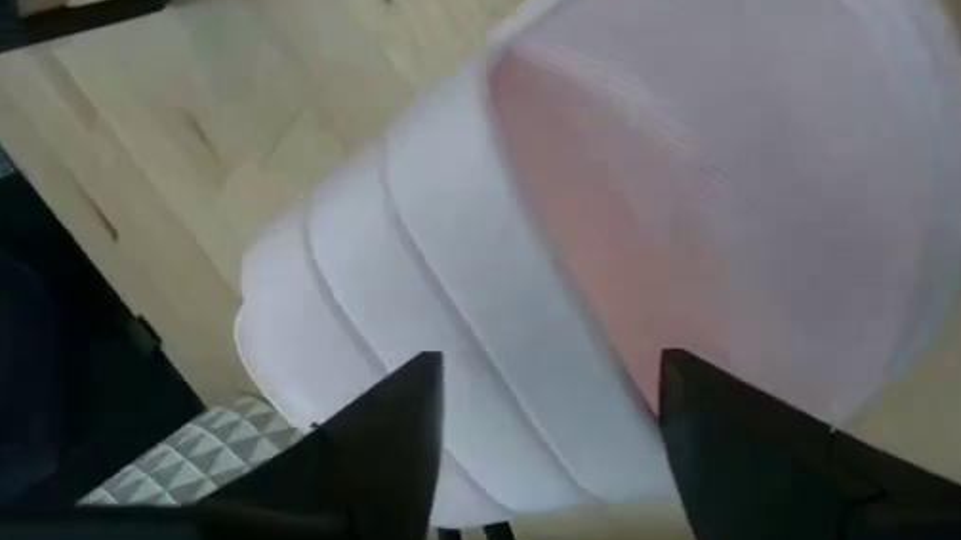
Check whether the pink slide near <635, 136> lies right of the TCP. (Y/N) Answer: Y
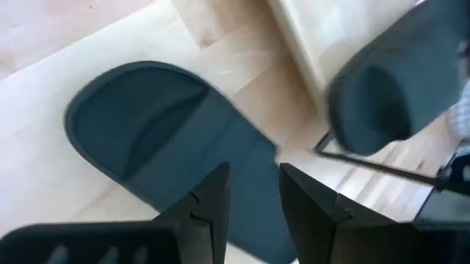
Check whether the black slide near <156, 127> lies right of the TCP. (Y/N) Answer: N
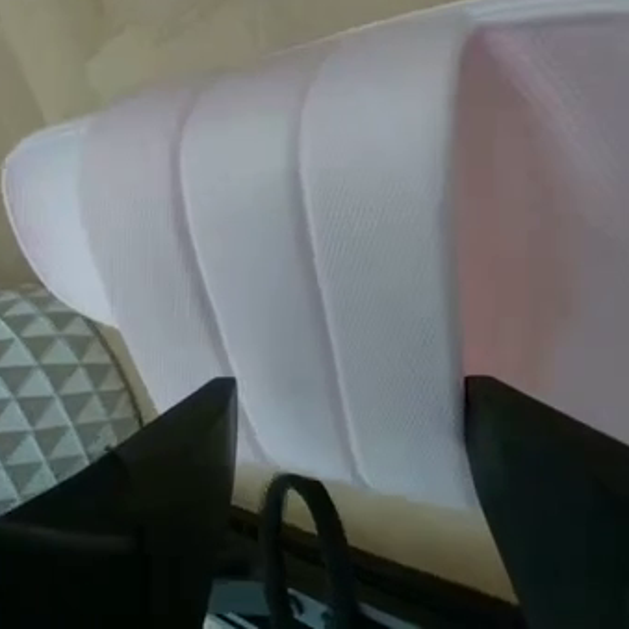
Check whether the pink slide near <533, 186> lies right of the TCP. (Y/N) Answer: Y
